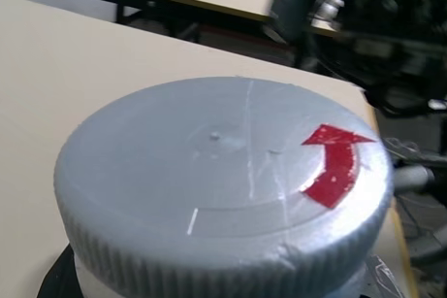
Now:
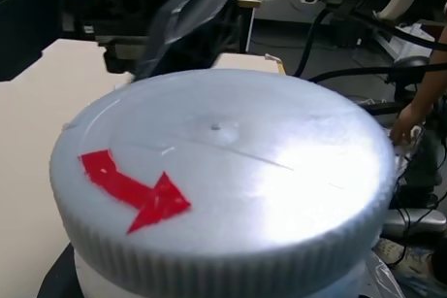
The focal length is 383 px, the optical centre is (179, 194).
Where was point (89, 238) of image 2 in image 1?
on the gripper
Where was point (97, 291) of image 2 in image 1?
on the gripper
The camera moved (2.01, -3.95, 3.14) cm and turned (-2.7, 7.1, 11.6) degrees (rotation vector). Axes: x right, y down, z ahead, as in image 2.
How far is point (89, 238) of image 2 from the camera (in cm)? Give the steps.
Match in image 1: it moves with the camera, so can't triangulate
Estimated depth ≈ 6.1 cm
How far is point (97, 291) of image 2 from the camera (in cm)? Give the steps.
Match in image 1: it moves with the camera, so can't triangulate
Estimated depth ≈ 7.2 cm
